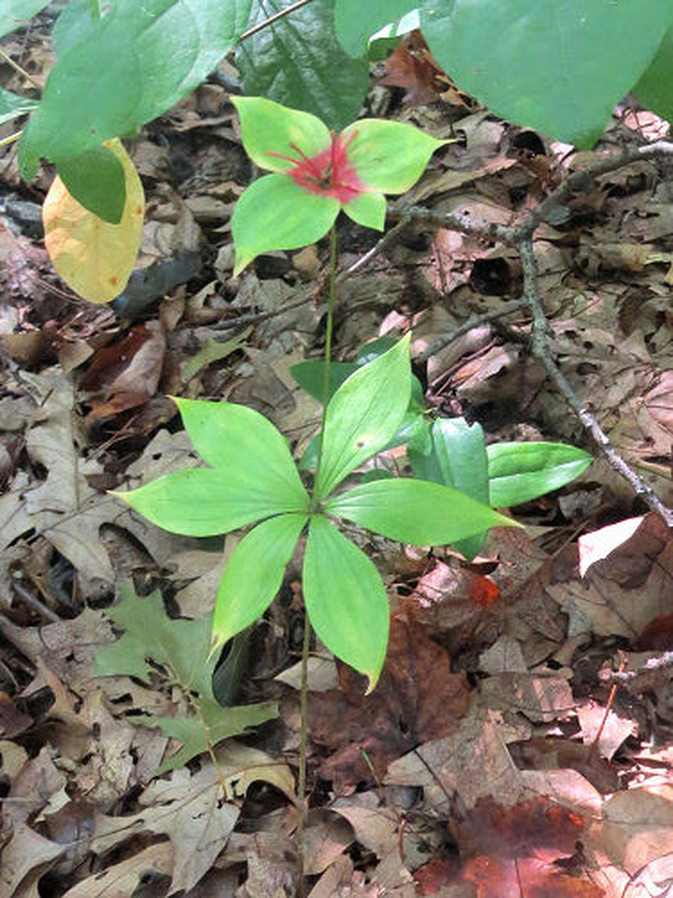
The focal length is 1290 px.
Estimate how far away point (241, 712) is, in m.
0.730
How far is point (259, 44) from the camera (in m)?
0.664
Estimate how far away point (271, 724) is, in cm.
73.2
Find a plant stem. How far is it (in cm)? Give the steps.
Pixel: (305, 624)
Edges: (300, 893), (332, 225)
Apparent span = √((332 − 300)² + (893 − 225)²) = 669 px
Actual span ≈ 33.0 cm
Depth = focal length × actual span ÷ apparent span = 1290 × 33.0 ÷ 669 = 63.6 cm
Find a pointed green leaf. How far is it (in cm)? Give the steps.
Pixel: (207, 501)
Edges: (112, 494), (295, 501)
Apparent span = √((295 − 112)² + (501 − 494)²) = 183 px
Actual span ≈ 8.4 cm
Depth = focal length × actual span ÷ apparent span = 1290 × 8.4 ÷ 183 = 59.2 cm
